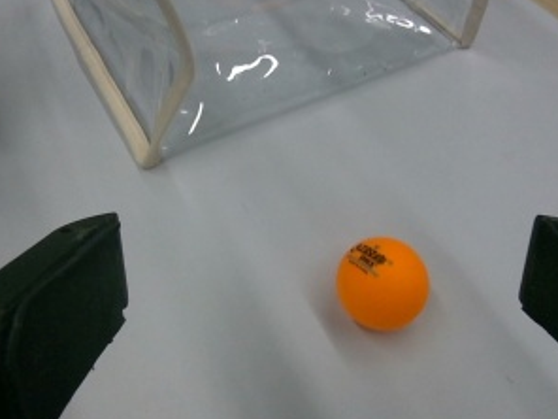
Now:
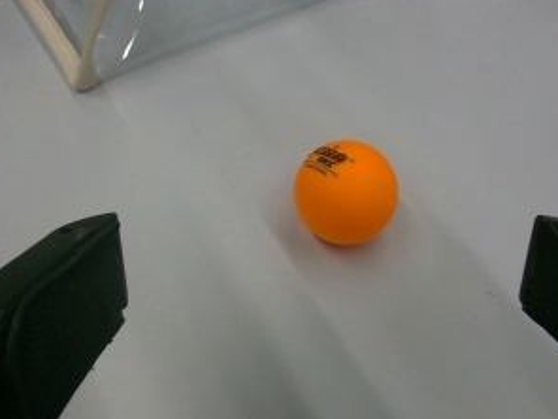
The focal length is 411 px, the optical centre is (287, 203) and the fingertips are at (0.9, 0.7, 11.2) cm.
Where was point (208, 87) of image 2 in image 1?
[258, 168]
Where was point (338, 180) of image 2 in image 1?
[378, 279]
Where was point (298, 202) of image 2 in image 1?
[340, 291]
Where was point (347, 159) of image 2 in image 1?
[387, 261]
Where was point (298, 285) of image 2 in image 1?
[336, 362]
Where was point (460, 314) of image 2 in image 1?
[482, 398]
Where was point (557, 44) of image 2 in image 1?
out of view
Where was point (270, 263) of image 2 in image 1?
[313, 343]
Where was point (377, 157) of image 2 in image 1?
[412, 259]
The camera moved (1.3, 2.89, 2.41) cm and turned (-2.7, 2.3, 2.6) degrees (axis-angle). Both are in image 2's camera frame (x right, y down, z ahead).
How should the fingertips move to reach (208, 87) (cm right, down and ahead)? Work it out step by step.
In image 1: (258, 168)
Lens distortion: small
With the camera's turn undone = (258, 168) rotated by (2.7, -2.3, -2.6) degrees = (239, 150)
Shift in y = 150 − 87 = 63 px
Pixels from centre = 150 − 203 = -53 px
Depth = (focal length × move down − pixels from centre × move ahead) / shift = (411 × 2.89 − (-53) × 2.41) / 63 = (1187.79 − (-127.73)) / 63 = 1315.52 / 63 = 20.9 cm
Right of the camera = (x − centre x) × depth / focal length = (208 − 287) × 20.9 / 411 = -4.0 cm
Down from the camera = (y − centre y) × depth / focal length = (87 − 203) × 20.9 / 411 = -5.9 cm
From the fingertips = (right, down, depth) − fingertips = (-4.0, -5.9, 20.9) − (0.9, 0.7, 11.2) = (-4.9, -6.6, 9.7) cm
If I closed now, would that point be between the fingertips? no
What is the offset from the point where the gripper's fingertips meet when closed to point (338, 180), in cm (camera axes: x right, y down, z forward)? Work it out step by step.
In image 1: (378, 279)
Lens distortion: small
With the camera's turn undone = (378, 279) rotated by (2.7, -2.3, -2.6) degrees = (363, 255)
Shift in y = 255 − 180 = 75 px
Pixels from centre = 255 − 203 = 52 px
Depth = (focal length × move down − pixels from centre × move ahead) / shift = (411 × 2.89 − 52 × 2.41) / 75 = (1187.79 − 125.32) / 75 = 1062.47 / 75 = 14.2 cm
Right of the camera = (x − centre x) × depth / focal length = (338 − 287) × 14.2 / 411 = 1.8 cm
Down from the camera = (y − centre y) × depth / focal length = (180 − 203) × 14.2 / 411 = -0.8 cm
From the fingertips = (right, down, depth) − fingertips = (1.8, -0.8, 14.2) − (0.9, 0.7, 11.2) = (0.9, -1.5, 3.0) cm
If I closed now, would that point be between the fingertips? no
